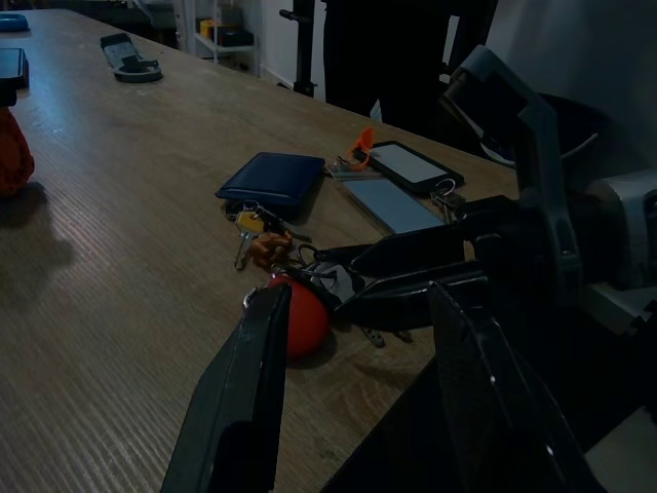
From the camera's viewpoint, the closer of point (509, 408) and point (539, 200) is point (509, 408).
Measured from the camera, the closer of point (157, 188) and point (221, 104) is point (157, 188).
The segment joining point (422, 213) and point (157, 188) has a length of 238 millimeters.
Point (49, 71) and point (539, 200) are 737 millimeters apart.
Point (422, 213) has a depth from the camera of 360 millimeters.
